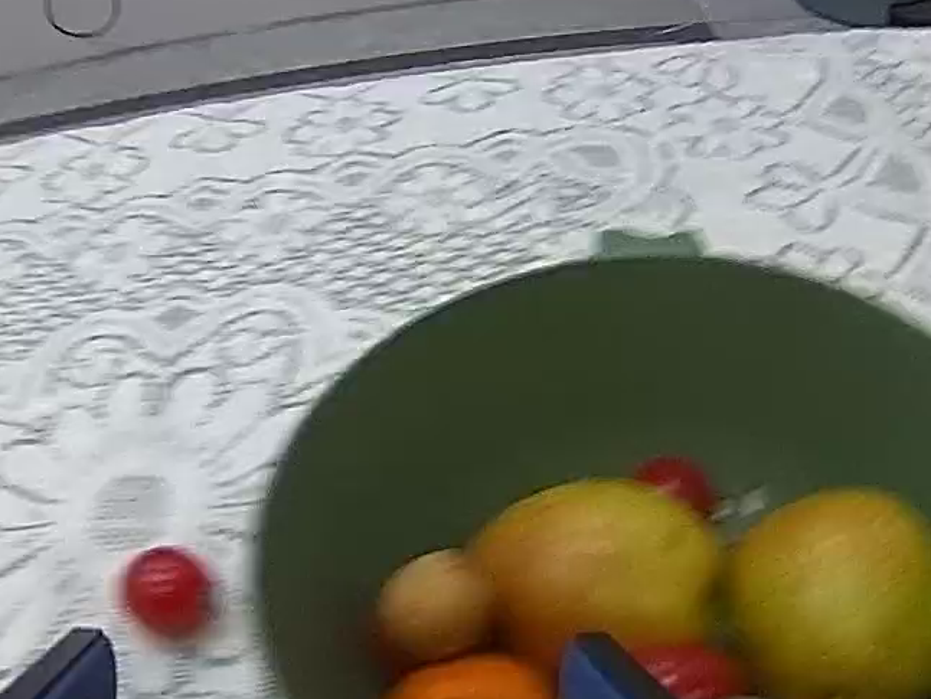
Planning a pinch grasp on the small brown fruit near [431, 606]: how wide is it?
[1] 0.075 meters
[2] 0.047 meters
[3] 0.029 meters
[4] 0.018 meters

3

closer to camera: the green bowl near [646, 348] or the small brown fruit near [431, 606]?
[1] the green bowl
[2] the small brown fruit

2

